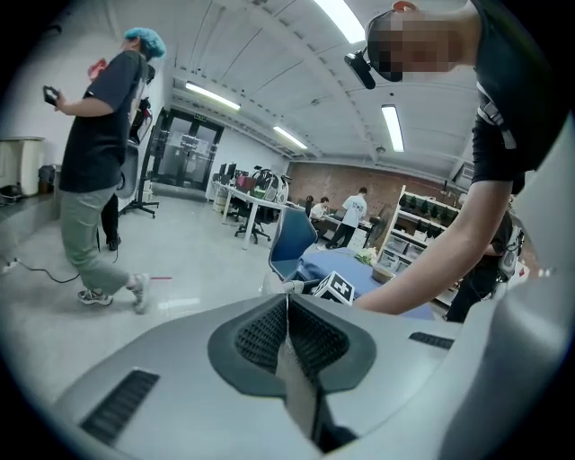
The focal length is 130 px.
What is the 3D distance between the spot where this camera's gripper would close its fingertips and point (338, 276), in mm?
205

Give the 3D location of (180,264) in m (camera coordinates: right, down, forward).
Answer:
(-1.082, 0.366, 1.142)

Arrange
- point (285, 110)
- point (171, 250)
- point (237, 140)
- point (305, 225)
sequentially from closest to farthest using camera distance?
1. point (305, 225)
2. point (171, 250)
3. point (285, 110)
4. point (237, 140)

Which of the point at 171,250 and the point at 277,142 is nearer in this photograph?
the point at 171,250

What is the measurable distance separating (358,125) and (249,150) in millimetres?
3798

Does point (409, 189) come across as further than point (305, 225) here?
Yes

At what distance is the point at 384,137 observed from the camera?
7.626 ft

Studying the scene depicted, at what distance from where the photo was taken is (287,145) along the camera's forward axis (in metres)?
4.338

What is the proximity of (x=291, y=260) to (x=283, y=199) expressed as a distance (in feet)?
3.887

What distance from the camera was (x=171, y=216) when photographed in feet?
6.953

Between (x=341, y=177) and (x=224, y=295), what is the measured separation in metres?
4.440

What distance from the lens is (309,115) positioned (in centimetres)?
262.4

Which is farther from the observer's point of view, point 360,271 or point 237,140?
point 237,140

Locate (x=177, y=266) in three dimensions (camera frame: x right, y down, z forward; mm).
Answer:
(-1081, 375, 1101)

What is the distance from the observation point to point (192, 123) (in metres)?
3.124

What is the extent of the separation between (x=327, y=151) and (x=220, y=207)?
394.1 centimetres

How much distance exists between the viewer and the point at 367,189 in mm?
3520

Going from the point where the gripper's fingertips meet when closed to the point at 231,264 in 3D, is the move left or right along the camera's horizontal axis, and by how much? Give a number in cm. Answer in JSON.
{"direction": "left", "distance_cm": 66.2}

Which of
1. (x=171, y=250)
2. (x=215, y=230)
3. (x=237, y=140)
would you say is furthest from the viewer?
(x=237, y=140)

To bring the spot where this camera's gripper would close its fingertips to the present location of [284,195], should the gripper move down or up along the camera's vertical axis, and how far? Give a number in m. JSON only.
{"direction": "up", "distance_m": 0.549}

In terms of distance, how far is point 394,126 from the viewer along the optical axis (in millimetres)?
1477

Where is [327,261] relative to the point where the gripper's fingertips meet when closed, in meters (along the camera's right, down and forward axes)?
(0.182, 0.106, 0.513)

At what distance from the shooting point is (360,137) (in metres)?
2.447

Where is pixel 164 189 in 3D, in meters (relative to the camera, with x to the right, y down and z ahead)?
(-3.804, -1.222, 3.296)

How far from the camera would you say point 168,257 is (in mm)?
1155

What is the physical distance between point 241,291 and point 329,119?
143.82 inches

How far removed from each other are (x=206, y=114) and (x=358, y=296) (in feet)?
16.837
